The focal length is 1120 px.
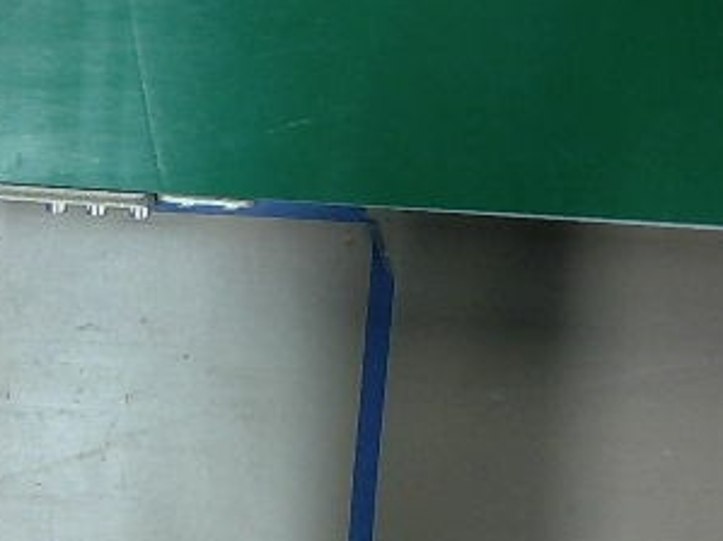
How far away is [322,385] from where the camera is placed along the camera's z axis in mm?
465

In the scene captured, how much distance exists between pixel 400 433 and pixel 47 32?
0.22 m

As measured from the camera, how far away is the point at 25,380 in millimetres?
457

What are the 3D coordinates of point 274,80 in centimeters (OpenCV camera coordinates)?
(-2.9, -6.4, 37.6)

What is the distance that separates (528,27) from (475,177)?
0.05m

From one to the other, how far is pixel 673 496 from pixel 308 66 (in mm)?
247

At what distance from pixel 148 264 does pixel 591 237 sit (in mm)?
180

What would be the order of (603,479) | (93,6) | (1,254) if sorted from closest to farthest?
(93,6) < (1,254) < (603,479)

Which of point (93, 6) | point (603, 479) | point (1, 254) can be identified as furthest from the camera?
point (603, 479)

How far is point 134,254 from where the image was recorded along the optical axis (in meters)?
0.45

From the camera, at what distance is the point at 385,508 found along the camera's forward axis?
0.48 metres

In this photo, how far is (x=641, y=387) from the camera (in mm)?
474

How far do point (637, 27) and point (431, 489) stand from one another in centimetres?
20.7

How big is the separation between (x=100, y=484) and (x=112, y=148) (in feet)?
0.53

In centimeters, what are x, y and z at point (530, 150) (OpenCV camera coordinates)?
(5.7, -4.1, 38.6)

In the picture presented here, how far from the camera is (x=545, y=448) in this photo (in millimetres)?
476

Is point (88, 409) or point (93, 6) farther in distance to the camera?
point (88, 409)

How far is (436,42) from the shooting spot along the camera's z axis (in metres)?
0.38

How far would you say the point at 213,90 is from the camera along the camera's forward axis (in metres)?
0.38

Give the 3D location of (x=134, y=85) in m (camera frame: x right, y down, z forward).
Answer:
(-0.076, -0.062, 0.373)

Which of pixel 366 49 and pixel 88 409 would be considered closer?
pixel 366 49

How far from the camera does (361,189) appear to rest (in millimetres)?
383

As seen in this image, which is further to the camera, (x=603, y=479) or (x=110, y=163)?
(x=603, y=479)
